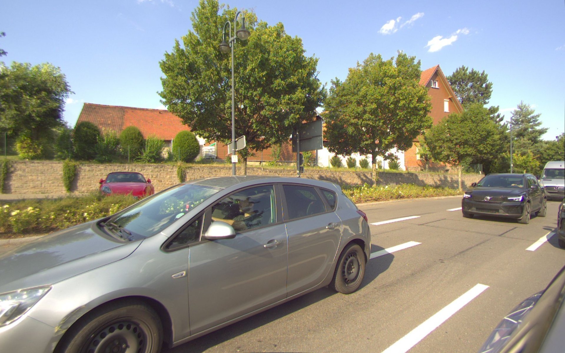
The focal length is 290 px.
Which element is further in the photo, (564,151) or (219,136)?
(564,151)

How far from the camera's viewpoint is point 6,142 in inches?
862

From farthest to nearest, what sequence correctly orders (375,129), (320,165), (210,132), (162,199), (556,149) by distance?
(556,149) → (320,165) → (375,129) → (210,132) → (162,199)

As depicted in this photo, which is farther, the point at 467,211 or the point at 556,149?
the point at 556,149

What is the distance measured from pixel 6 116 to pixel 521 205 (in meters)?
23.7

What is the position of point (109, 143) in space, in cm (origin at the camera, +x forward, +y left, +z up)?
(2040, 1182, 195)

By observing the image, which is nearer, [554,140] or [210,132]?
[210,132]

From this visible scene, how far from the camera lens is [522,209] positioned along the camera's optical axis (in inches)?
361

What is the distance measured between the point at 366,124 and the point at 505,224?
12197mm

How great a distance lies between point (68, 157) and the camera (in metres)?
19.4

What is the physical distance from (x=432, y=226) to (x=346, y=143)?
1021cm

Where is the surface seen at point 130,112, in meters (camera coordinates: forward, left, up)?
(40.22, 20.36, 7.98)

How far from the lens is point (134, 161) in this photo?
21390 mm

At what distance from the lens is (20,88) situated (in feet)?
61.6

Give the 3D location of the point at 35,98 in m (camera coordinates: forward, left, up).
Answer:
(16.61, 13.81, 4.11)

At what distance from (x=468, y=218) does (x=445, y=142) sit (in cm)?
1575

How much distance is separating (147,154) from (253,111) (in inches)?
467

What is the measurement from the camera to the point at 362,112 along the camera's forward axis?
16465mm

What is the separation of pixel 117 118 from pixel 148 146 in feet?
67.5

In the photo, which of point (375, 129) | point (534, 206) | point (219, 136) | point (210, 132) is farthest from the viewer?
point (375, 129)

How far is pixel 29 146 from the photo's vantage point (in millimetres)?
18727

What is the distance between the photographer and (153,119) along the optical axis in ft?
132

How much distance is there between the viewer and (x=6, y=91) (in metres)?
15.8
